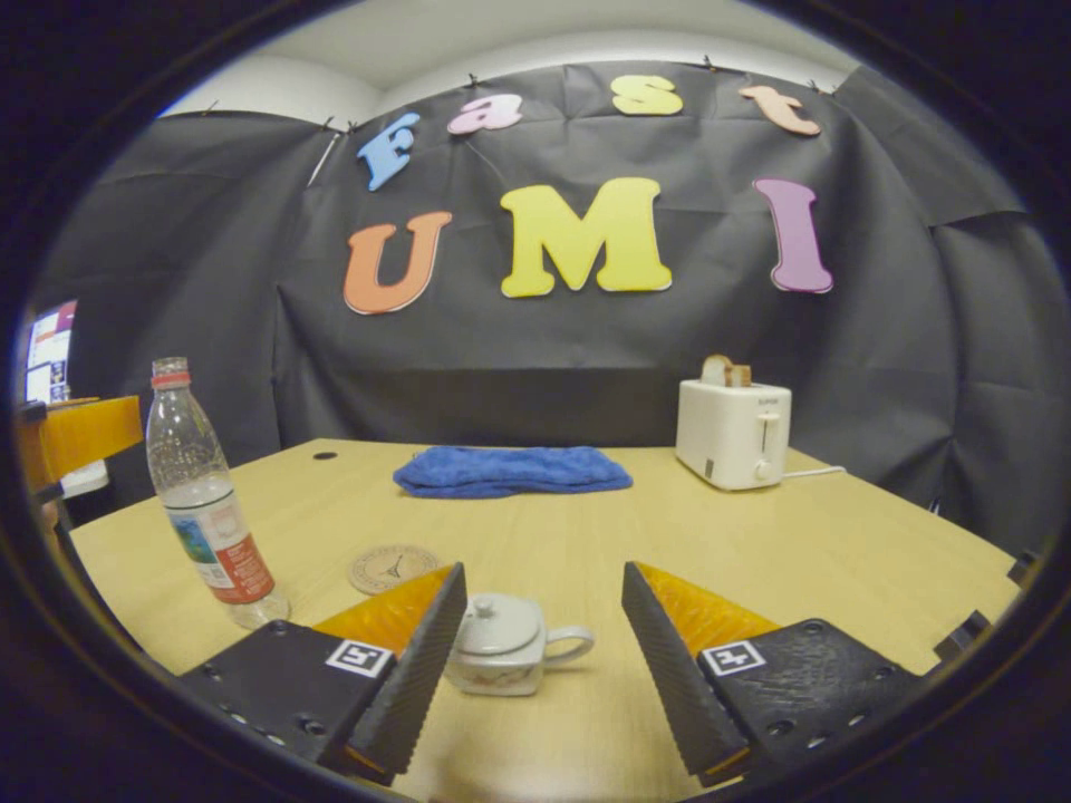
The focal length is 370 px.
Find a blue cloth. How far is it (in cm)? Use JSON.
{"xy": [452, 472], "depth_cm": 56.6}
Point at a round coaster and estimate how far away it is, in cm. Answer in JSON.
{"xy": [393, 564], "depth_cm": 31.3}
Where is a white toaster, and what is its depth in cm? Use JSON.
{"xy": [735, 414], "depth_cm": 47.0}
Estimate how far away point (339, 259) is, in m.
0.771
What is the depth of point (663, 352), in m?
0.703
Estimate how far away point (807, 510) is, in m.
0.392
